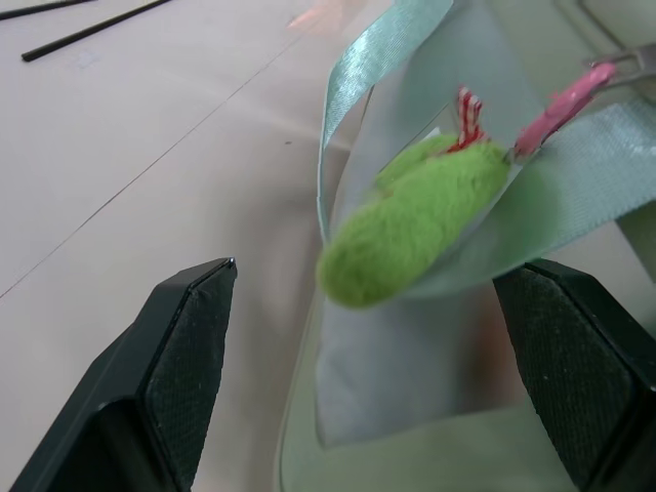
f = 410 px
<question>The small lime-green fuzzy plush keychain @ (409,219): more than 10 centimetres from the lens or not? Write 1 for yes and 0 for no.</question>
<answer>0</answer>
<question>Work out how far point (385,50) is from the camera's viewpoint. Give it in cm. Round it. Write numbers in words.</question>
<answer>Fourteen centimetres.</answer>
<question>closest to cam between point (573,194) and point (264,74)?</question>
<answer>Point (573,194).</answer>
<question>closer one? point (387,63) / point (57,41)</question>
<answer>Point (387,63).</answer>
<question>depth of point (585,343)
Give it in cm. Round it. Write numbers in words.</question>
<answer>Seven centimetres.</answer>
<question>Work out how far point (404,220) is from the camera's viewpoint. Give it in cm. Round it. Write numbers in words.</question>
<answer>Seven centimetres.</answer>
<question>I'm wondering how far the small lime-green fuzzy plush keychain @ (409,219) is from point (585,343). Give it in cm. Round it. Write numbers in words.</question>
<answer>Four centimetres.</answer>
